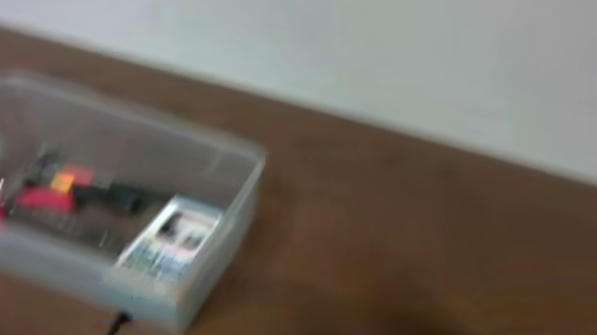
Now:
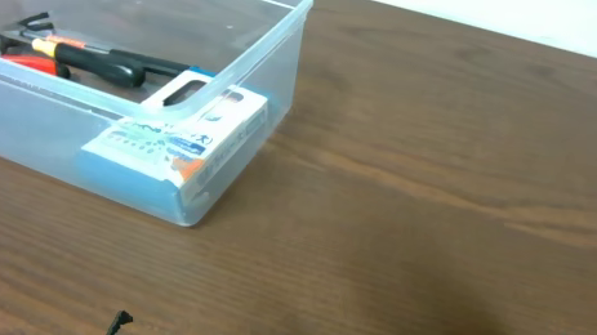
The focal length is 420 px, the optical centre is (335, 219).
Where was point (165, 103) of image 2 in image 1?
[158, 232]
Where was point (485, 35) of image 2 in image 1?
[405, 141]
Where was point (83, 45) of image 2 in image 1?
[89, 180]
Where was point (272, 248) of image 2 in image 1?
out of view
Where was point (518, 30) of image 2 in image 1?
[431, 134]
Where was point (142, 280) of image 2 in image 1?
out of view
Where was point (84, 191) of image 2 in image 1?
[101, 308]
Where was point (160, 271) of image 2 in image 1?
out of view
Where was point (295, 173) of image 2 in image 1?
[254, 282]
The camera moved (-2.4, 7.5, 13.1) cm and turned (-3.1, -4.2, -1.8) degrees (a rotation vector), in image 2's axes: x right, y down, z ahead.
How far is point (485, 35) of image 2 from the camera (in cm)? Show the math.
Match in image 1: (405, 141)
Lens distortion: small
Without the rotation = (405, 141) rotated by (3.1, 4.2, 1.8) degrees = (441, 119)
Shift in y = 119 - 35 = 84 px
Pixels from centre = 119 - 219 = -100 px
Depth = (focal length × move down - pixels from centre × move ahead) / shift = (420 × 7.5 - (-100) × 13.1) / 84 = (3150 - (-1310)) / 84 = 4460 / 84 = 53.1 cm
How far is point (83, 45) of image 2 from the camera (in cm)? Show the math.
Match in image 1: (89, 180)
Lens distortion: small
Without the rotation = (89, 180) rotated by (3.1, 4.2, 1.8) degrees = (129, 152)
Shift in y = 152 - 45 = 107 px
Pixels from centre = 152 - 219 = -67 px
Depth = (focal length × move down - pixels from centre × move ahead) / shift = (420 × 7.5 - (-67) × 13.1) / 107 = (3150 - (-877.7)) / 107 = 4027.7 / 107 = 37.6 cm
